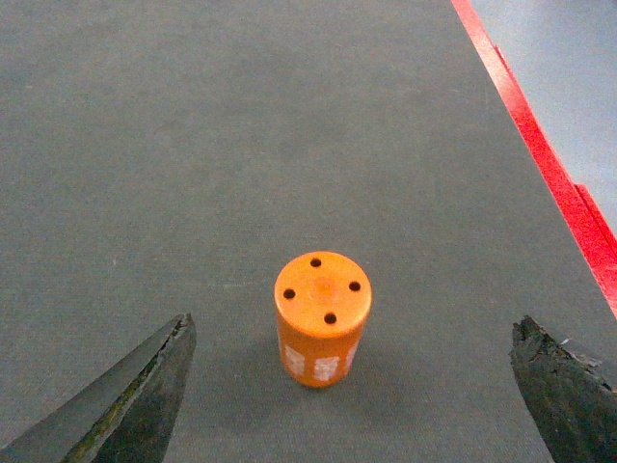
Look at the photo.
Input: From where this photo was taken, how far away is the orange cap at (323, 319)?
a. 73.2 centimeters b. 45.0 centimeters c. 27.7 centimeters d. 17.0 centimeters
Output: d
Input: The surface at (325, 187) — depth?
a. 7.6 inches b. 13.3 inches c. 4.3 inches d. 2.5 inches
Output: b
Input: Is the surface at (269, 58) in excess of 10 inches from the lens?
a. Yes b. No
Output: a
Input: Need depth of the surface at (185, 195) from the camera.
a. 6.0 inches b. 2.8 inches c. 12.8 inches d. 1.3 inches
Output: c
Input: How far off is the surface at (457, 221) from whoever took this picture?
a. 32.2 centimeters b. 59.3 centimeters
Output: a
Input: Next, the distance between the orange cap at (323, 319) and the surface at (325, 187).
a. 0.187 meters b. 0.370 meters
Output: a
